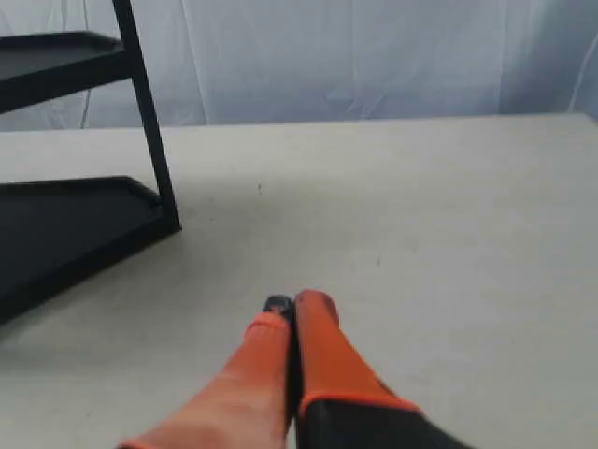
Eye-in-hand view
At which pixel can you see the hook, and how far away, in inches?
No hook visible.
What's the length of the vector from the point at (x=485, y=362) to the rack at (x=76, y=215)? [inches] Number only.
15.4
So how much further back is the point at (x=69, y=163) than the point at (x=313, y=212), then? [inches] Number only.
4.8
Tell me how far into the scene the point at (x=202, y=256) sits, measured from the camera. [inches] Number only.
16.6
